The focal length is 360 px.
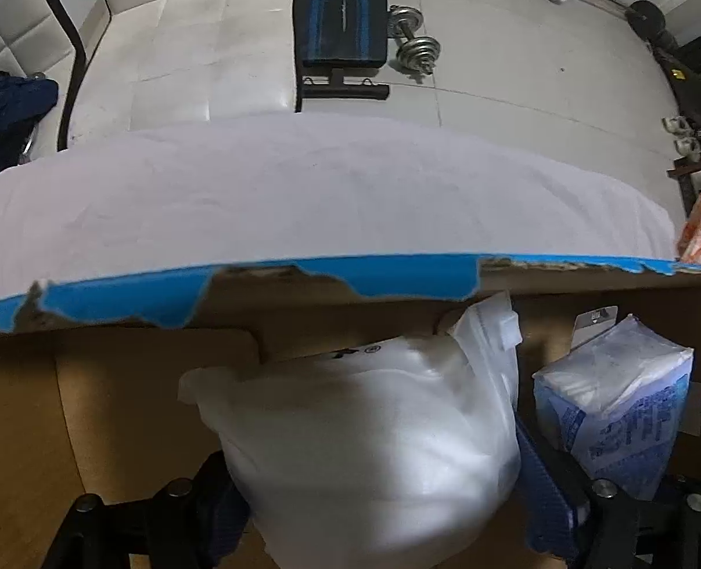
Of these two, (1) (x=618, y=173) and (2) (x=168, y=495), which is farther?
(1) (x=618, y=173)

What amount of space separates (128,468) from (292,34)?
0.650 metres

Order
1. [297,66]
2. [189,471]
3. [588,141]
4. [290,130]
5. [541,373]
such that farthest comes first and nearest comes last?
[588,141]
[297,66]
[290,130]
[189,471]
[541,373]

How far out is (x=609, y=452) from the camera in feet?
0.282

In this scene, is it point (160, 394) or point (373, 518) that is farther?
point (160, 394)

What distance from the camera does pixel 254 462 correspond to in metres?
0.086

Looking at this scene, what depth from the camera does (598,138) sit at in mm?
1097

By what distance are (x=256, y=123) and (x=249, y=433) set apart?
15.5 cm

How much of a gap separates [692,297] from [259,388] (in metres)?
0.199

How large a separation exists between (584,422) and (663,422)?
4.0 cm

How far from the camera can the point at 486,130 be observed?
101.3 centimetres

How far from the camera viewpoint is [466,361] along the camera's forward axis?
107 millimetres

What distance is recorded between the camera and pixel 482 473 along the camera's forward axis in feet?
0.277

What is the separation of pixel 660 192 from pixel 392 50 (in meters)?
1.325

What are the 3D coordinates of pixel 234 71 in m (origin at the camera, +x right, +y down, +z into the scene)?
(-0.198, -0.354, 0.494)

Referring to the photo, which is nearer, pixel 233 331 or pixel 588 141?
pixel 233 331

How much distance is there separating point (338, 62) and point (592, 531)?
1.114m

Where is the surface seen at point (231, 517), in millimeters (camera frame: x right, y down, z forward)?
(-33, 60, 76)

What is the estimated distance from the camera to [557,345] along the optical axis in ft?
0.569

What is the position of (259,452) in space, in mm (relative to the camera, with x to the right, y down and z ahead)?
(-26, 45, 87)

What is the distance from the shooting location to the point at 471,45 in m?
1.050

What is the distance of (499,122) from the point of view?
102.5 cm

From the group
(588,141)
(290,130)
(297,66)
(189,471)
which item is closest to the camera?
(189,471)
